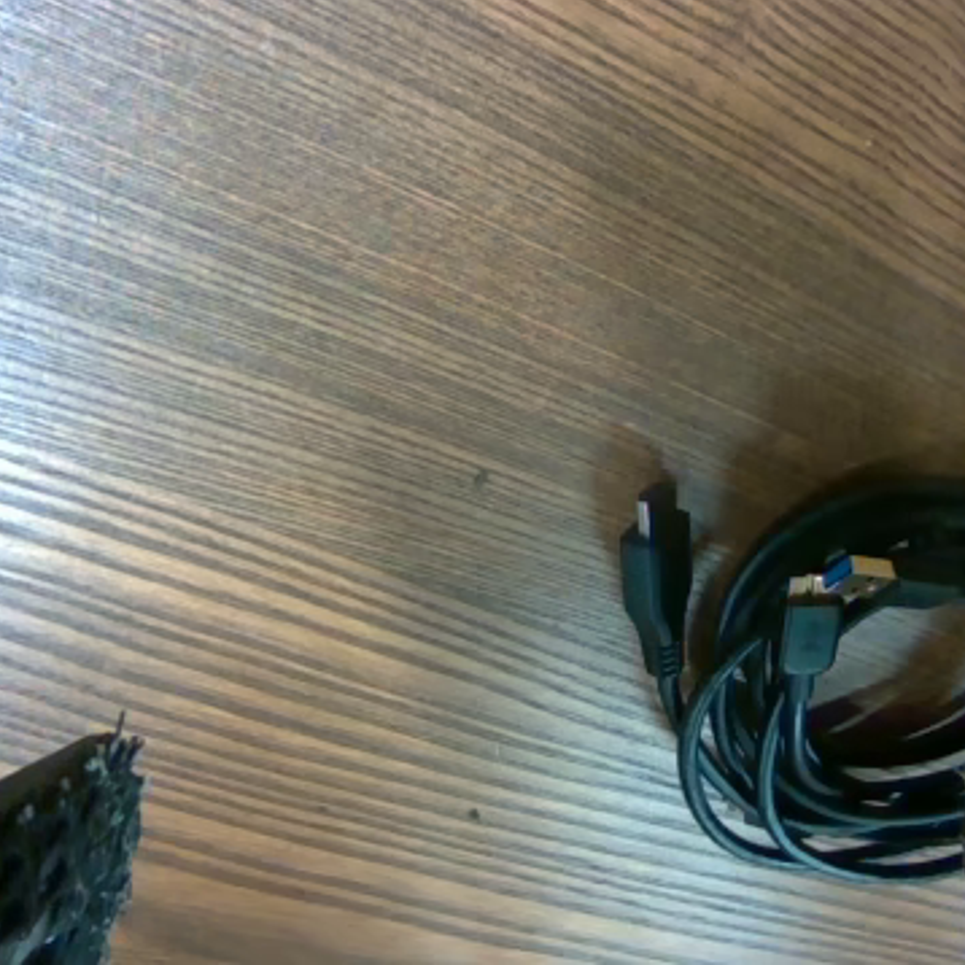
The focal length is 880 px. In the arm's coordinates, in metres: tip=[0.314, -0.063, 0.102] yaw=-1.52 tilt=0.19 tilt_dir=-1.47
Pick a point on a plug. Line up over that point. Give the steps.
Plug: at (656, 537)
Spot straight below the gripper: (466, 411)
Gap right in the picture ≈ 0.043 m
Gap up in the picture ≈ -0.030 m
Picture right, in the arm's axes = (cos(yaw), sin(yaw)) = (cos(-1.52), sin(-1.52)) = (0.051, -0.999)
Picture up, in the arm's axes = (-sin(yaw), cos(yaw)) = (0.999, 0.051)
Move = gap right × picture right + gap up × picture up = 0.043 × (0.051, -0.999) + (-0.030) × (0.999, 0.051) = (-0.028, -0.044) m
Goal = tip + move = (0.314, -0.063) + (-0.028, -0.044) = (0.286, -0.107) m
Distance to move = √((-0.028)² + (-0.044)²) = 0.052 m
Already lined up (within 0.02 m)? 0.052 ≥ 0.02, so no
